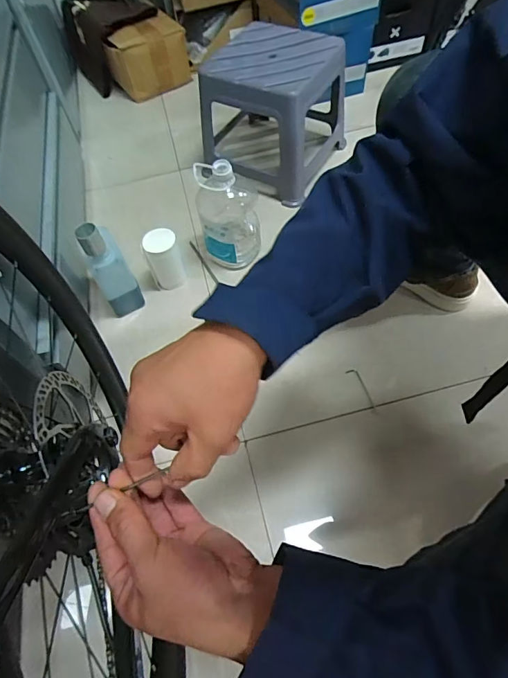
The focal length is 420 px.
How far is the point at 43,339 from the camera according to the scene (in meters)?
0.634

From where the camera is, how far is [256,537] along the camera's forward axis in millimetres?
652

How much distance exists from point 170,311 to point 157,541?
0.655 metres

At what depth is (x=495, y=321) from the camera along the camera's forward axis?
82.2 centimetres

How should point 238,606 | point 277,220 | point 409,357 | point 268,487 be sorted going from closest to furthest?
point 238,606
point 268,487
point 409,357
point 277,220

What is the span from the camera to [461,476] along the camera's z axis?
69.9cm

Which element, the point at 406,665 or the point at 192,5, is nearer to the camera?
the point at 406,665

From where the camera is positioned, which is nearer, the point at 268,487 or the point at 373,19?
the point at 268,487

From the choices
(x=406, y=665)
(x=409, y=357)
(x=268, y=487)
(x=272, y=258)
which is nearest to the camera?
(x=406, y=665)

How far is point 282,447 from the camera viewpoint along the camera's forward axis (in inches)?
29.22

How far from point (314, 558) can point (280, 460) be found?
0.440 metres

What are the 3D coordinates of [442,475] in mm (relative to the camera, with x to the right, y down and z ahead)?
(309, 223, 702)

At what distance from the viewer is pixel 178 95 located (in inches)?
49.98

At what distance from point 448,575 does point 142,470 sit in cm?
22.0

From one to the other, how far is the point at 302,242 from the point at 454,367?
609 mm

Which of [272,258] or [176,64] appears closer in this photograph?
[272,258]

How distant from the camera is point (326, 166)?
109.3cm

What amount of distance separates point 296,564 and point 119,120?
51.68 inches

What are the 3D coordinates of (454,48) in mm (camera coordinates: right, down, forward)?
(139, -203, 290)

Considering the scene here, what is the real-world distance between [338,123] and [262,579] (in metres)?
1.098

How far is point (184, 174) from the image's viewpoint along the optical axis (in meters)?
1.115

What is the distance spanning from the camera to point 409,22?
1.166 metres

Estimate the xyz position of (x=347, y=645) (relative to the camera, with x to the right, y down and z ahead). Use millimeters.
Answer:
(53, 174, 246)
